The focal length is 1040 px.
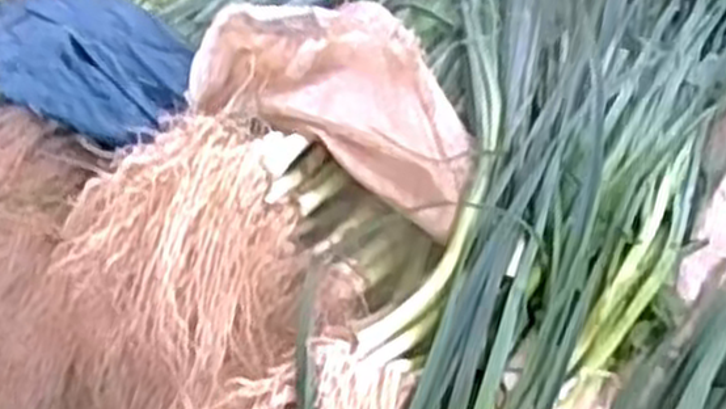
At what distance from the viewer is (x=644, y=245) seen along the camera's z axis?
0.700 m

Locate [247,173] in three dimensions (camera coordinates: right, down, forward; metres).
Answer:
(-0.069, -0.018, 0.619)

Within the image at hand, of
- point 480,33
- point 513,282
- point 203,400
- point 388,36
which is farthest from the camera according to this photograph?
point 480,33

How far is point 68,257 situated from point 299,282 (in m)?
0.139

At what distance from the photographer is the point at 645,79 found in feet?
2.763

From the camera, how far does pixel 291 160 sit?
2.175 ft

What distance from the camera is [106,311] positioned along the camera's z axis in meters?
0.610

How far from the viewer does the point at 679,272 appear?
0.716 m

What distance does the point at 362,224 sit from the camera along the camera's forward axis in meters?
0.684

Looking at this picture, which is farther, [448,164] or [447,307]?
[448,164]

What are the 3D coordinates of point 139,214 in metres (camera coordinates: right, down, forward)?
(-0.130, 0.006, 0.603)

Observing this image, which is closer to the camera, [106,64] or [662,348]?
[662,348]

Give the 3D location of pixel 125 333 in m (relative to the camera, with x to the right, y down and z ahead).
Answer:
(-0.139, 0.075, 0.603)

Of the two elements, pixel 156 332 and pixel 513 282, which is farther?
pixel 513 282

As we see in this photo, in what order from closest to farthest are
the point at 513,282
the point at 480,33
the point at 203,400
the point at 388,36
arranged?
the point at 203,400 < the point at 513,282 < the point at 388,36 < the point at 480,33

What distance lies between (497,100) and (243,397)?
32.6cm

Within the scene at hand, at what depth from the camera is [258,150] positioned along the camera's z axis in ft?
2.091

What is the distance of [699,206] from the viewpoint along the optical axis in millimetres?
736

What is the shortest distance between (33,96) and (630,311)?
431 mm

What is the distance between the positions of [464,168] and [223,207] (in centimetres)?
19.7

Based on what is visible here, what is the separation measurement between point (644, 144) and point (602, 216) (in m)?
0.091

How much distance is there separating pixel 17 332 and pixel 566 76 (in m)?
0.453

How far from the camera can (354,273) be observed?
66.3 cm
